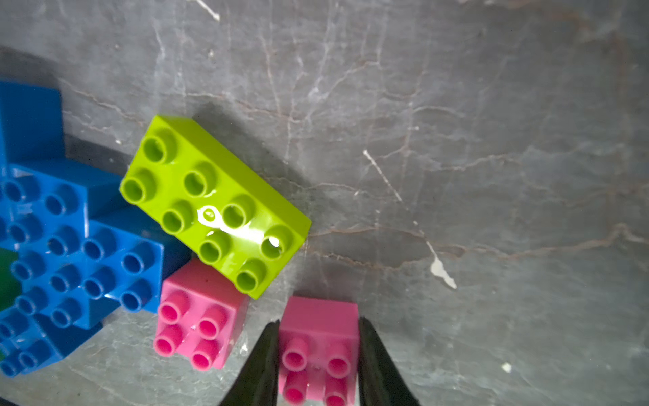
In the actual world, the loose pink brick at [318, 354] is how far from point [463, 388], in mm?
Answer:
Around 79 mm
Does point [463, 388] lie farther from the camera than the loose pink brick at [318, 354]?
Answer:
Yes
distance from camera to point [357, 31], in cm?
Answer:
Around 7.9 cm
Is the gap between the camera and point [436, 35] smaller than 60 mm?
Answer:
No
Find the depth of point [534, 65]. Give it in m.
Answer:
Around 0.076 m
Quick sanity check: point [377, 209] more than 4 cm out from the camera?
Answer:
Yes
